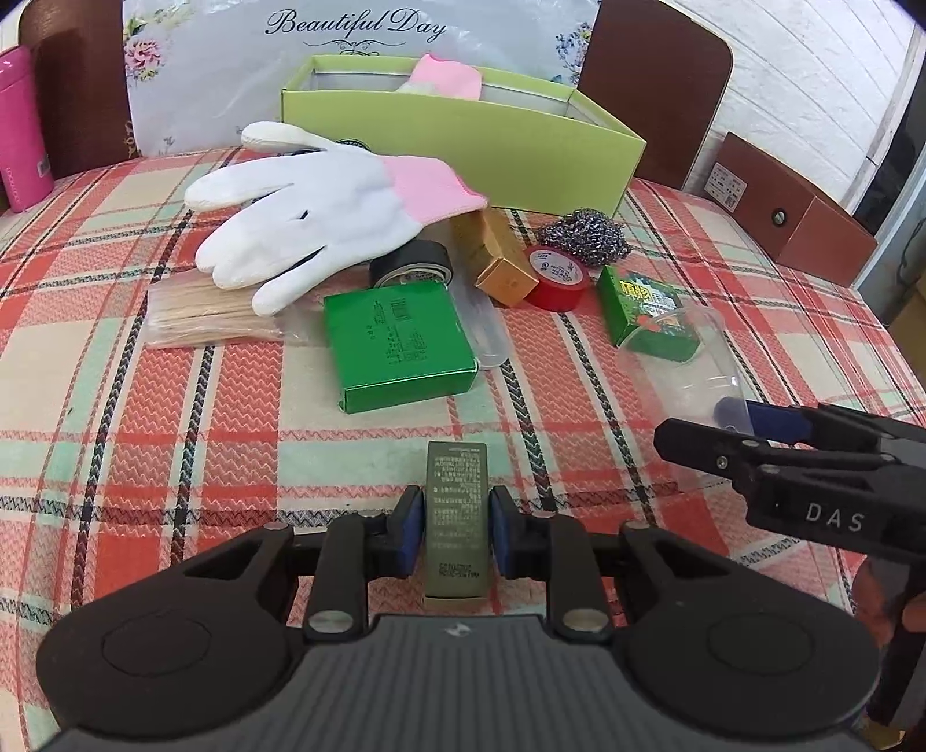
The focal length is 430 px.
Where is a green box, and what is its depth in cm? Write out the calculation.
Pixel: (400, 342)
Edge pixels: (332, 356), (464, 332)
Size in the image = sqrt((464 - 332)**2 + (356 - 332)**2) = 134 px
True size ~ 6.4 cm
Distance = focal length * true size / size in the image = 430 * 6.4 / 134 = 20.5 cm
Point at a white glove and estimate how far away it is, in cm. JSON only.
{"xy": [324, 203], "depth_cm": 19.9}
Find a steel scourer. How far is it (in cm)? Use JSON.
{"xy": [582, 232], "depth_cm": 27.0}
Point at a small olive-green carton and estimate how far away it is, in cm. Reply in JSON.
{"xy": [456, 492], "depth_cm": 14.2}
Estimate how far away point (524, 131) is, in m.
0.270
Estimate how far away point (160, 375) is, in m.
0.179
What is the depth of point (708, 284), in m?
0.343
